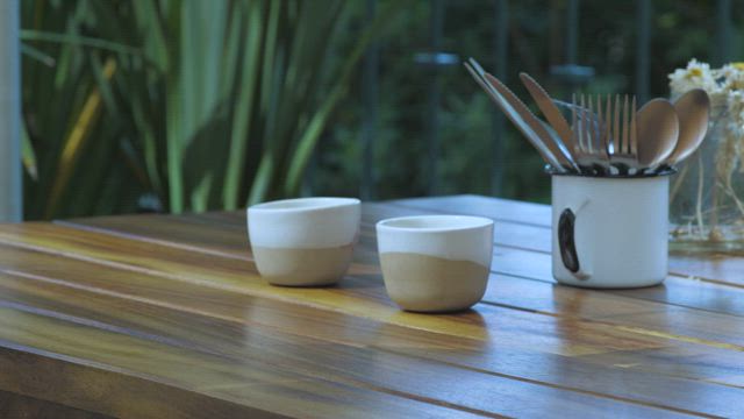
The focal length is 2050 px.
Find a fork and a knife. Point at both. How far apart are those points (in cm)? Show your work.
Fork: pixel (589, 135), depth ≈ 143.7 cm
Knife: pixel (516, 119), depth ≈ 144.7 cm
Difference across the image ≈ 5.2 cm
Depth difference = 144.7 - 143.7 = 1.0 cm
Straight-line distance = √(difference across the image² + depth difference²) = √(5.2² + 1.0²) = 5.3 cm
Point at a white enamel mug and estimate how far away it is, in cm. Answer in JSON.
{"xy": [609, 231], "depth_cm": 142.7}
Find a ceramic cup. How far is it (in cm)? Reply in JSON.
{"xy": [435, 261], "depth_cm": 130.9}
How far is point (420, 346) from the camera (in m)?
1.22
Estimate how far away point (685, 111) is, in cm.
147.8
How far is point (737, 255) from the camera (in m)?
1.60
